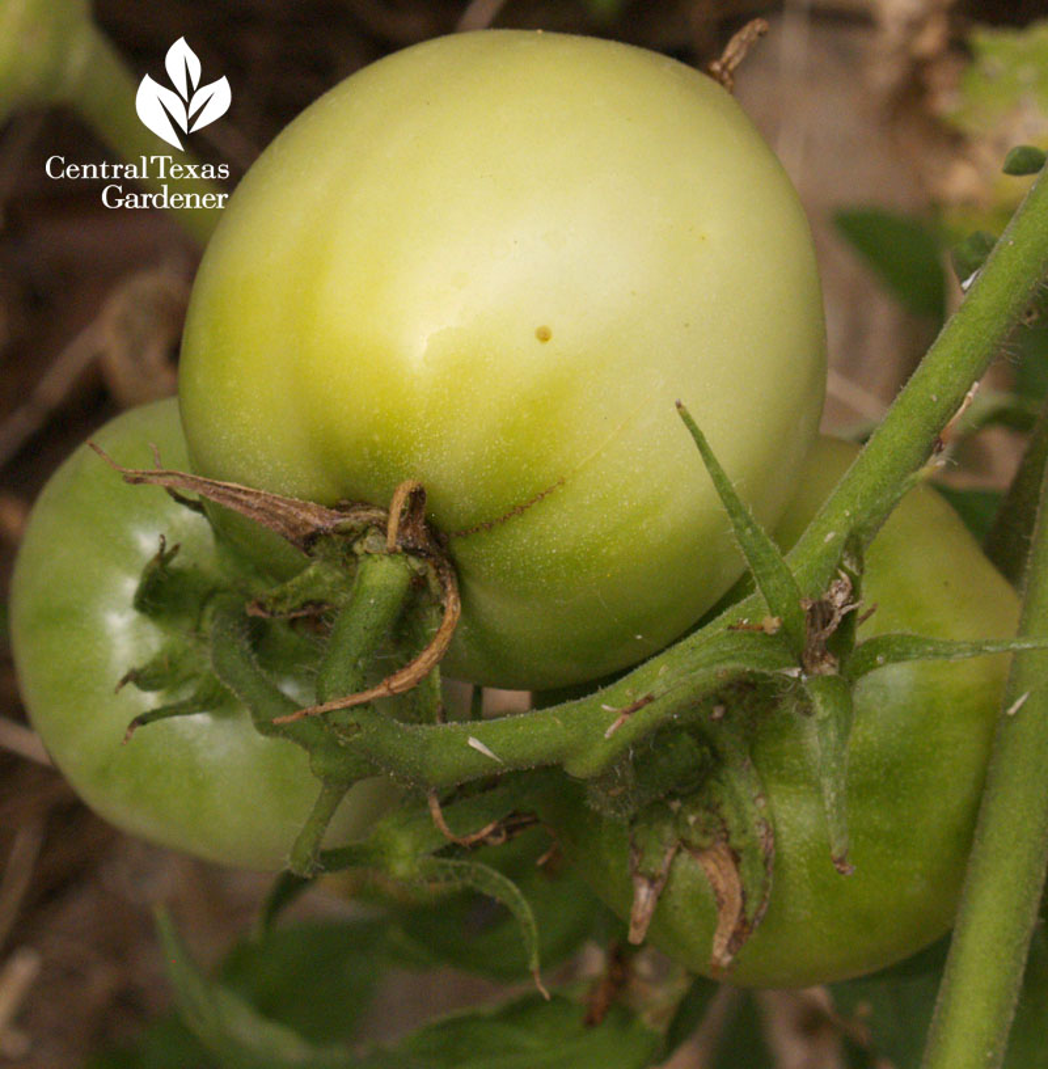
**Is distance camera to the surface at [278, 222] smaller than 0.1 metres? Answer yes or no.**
No

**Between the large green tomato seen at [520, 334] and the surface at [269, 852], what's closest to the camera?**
That would be the large green tomato seen at [520, 334].

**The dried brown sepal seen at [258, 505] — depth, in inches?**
Roughly 8.9 inches.

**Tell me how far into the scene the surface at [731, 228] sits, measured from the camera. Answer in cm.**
Roughly 22.5 centimetres.

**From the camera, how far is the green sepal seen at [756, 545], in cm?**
It's about 20.0 centimetres away.

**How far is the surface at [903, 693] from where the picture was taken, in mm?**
253 millimetres from the camera.

